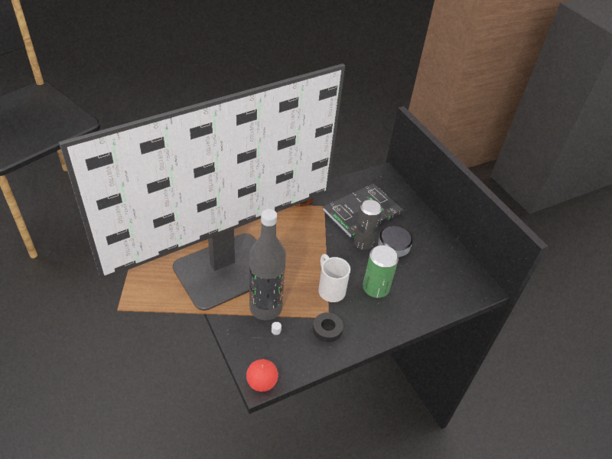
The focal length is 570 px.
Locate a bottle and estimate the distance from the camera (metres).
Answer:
[267,271], 1.165 metres

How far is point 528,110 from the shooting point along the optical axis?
2.500 m

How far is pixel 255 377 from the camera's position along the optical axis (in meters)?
1.136

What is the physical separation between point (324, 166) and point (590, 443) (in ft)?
4.550

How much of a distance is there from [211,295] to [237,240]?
0.182 metres

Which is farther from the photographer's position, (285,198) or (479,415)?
(479,415)

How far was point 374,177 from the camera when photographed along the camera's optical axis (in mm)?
1670

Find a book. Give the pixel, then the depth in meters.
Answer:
(350,206), 1.551 meters

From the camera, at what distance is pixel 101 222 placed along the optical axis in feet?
3.488

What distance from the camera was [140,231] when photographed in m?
1.133

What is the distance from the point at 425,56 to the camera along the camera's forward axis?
8.381 ft

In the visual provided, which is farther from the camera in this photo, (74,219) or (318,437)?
(74,219)

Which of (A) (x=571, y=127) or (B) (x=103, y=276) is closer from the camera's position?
(B) (x=103, y=276)

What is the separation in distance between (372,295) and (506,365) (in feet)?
3.284

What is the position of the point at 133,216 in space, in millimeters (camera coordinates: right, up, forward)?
(-333, 24, 1097)

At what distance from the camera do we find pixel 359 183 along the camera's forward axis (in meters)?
1.647

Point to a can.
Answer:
(396, 239)

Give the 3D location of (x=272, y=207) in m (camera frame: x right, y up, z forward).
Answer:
(-0.077, 0.050, 1.315)

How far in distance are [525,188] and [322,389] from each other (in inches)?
54.97

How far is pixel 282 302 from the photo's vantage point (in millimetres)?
1302
